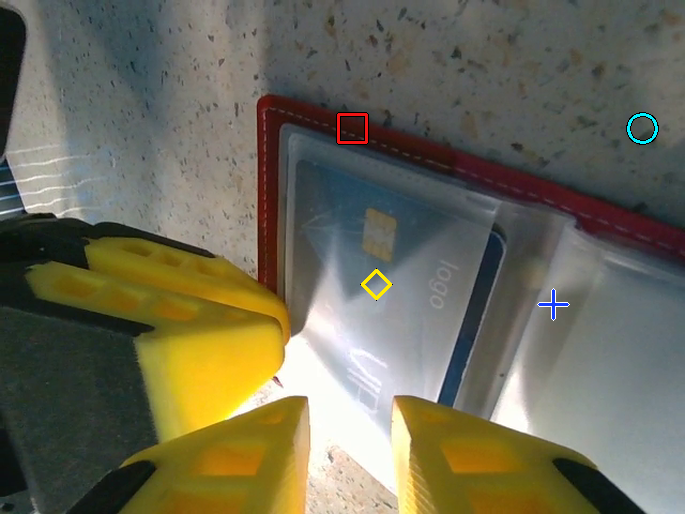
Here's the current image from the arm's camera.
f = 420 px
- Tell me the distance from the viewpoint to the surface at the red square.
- 9.8 cm.
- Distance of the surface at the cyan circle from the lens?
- 6.1 cm.
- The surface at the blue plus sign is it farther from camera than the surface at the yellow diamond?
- No.
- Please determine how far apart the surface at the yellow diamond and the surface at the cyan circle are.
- 5.8 cm.
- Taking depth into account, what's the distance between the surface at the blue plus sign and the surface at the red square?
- 5.8 cm.
